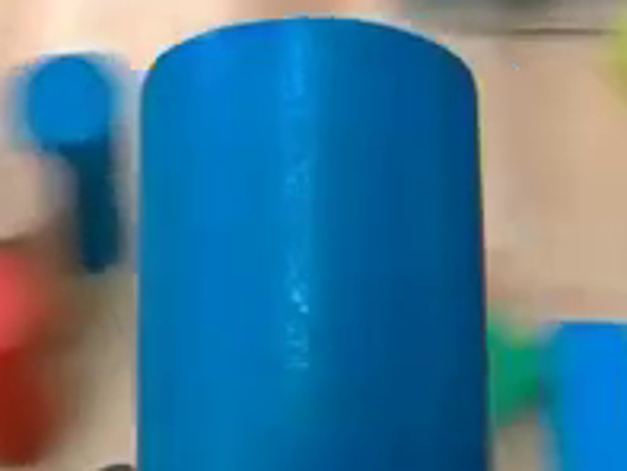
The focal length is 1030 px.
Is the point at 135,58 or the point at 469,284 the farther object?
the point at 135,58

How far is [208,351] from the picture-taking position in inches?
3.18

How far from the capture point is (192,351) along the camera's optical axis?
82 mm

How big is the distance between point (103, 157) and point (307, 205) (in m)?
0.188

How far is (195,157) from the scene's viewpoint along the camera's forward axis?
86mm

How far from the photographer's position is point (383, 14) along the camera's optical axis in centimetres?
37.5

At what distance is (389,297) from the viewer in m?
0.081

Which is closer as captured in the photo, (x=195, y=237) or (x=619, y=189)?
(x=195, y=237)

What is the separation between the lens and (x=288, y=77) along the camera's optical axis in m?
0.085

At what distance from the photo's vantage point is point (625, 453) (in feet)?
0.896

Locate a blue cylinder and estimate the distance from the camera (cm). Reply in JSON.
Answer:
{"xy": [313, 243], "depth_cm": 8.1}

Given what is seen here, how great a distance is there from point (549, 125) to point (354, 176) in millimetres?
282

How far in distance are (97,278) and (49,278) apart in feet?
0.197

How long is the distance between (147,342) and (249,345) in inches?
0.45

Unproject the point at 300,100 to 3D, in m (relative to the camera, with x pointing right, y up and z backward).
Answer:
(-0.001, 0.011, -0.084)

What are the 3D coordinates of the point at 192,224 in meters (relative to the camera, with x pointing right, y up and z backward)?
(-0.010, 0.001, -0.084)

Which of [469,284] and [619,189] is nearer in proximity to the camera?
[469,284]

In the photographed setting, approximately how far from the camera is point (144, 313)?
8.8 cm
